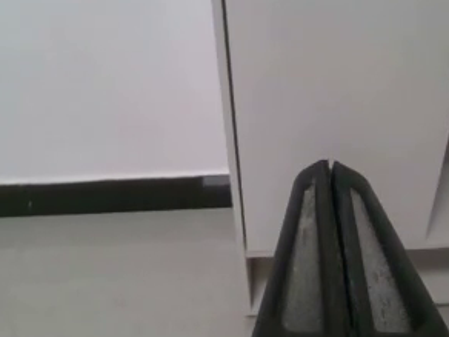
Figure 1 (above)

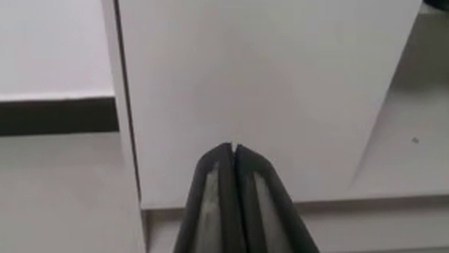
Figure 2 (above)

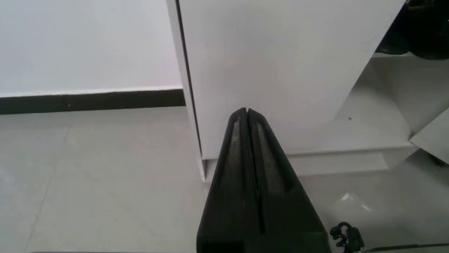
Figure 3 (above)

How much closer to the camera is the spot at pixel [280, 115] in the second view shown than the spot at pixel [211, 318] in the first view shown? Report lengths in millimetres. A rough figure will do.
219 millimeters
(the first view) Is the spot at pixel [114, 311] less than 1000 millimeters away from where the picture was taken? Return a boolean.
true
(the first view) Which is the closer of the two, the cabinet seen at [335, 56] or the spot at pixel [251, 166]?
the cabinet seen at [335, 56]
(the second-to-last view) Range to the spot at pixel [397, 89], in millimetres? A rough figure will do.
634 millimeters
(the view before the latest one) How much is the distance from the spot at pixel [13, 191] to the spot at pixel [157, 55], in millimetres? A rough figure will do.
371 millimeters
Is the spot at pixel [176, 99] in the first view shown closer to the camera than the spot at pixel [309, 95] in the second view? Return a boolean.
false
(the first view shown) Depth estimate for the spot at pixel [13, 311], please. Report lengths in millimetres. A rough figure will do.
698 millimeters
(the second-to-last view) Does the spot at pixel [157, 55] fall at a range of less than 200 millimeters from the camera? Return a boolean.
false
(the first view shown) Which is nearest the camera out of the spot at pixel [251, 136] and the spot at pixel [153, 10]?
the spot at pixel [251, 136]
